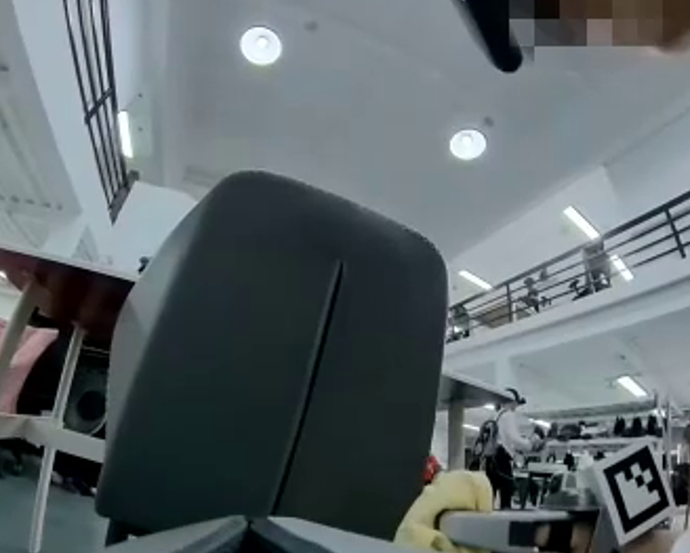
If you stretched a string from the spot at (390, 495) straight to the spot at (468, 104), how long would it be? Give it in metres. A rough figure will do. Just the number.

6.0

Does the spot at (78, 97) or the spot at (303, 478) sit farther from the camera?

spot at (78, 97)

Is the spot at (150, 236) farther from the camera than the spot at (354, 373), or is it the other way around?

spot at (150, 236)

